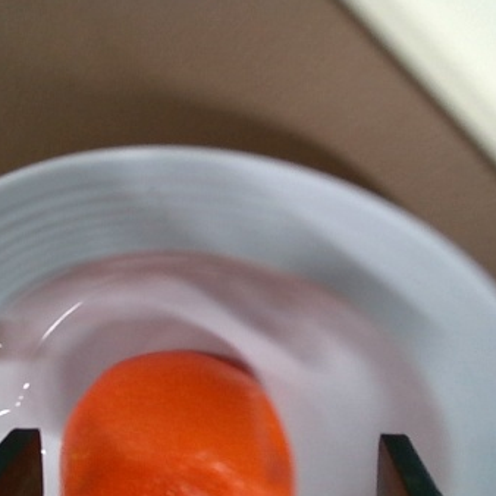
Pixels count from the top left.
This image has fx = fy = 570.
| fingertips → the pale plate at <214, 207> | 7.6 cm |
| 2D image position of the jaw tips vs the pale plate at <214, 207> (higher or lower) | lower |
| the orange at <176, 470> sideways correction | left 0.8 cm |
